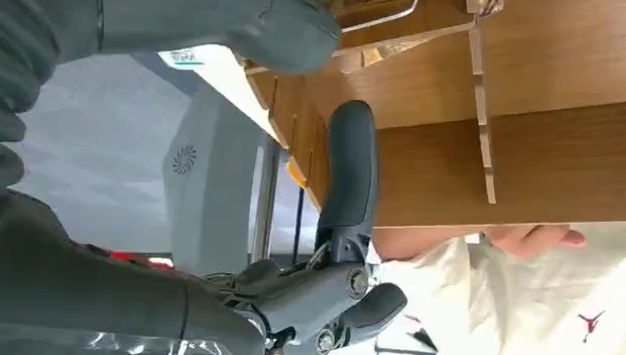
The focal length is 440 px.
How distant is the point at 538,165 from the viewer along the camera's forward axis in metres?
0.224

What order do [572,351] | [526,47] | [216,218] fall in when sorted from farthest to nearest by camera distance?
[216,218], [572,351], [526,47]

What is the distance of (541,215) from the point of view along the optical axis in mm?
214

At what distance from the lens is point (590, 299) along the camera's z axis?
0.653 metres

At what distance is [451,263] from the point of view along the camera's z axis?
699 millimetres

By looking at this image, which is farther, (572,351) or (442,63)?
(572,351)

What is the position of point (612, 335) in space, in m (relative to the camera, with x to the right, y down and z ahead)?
(0.470, 0.248, 0.668)

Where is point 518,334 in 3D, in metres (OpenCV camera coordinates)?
(0.319, 0.243, 0.664)

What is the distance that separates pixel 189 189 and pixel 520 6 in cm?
110.2

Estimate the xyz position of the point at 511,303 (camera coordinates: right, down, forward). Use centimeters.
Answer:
(31.2, 19.8, 67.5)

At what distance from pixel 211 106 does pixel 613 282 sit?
104.2 centimetres

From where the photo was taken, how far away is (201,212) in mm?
1151

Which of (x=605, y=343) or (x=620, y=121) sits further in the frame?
(x=605, y=343)

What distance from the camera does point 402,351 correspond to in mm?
5346

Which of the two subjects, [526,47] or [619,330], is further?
[619,330]

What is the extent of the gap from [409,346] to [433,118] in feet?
18.414

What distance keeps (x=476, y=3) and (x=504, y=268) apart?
0.642 metres

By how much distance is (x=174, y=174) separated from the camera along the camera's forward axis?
1.252m

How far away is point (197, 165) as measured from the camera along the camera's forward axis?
1.213 meters

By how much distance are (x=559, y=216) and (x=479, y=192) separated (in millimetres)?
40

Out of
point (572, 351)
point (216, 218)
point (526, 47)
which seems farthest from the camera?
point (216, 218)

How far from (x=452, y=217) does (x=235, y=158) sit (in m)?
1.086

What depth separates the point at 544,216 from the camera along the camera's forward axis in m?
0.213
